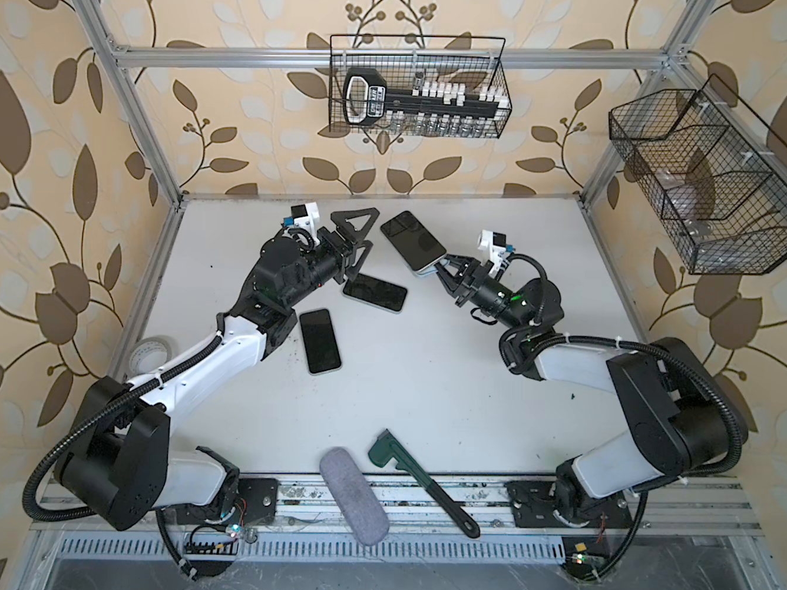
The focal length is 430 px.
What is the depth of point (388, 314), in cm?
99.0
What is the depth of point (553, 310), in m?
0.652
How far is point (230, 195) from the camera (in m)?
1.258
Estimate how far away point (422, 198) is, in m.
1.238
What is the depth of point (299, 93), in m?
1.016
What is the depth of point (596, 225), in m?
1.218
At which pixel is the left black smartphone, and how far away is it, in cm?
(321, 346), 93.1 cm
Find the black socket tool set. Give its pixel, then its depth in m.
(426, 108), 0.850 m
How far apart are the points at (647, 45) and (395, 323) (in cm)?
80.5
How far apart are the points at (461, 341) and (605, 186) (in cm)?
64.8
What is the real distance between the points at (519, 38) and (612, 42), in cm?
19.9
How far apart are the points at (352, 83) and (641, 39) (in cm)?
62.6
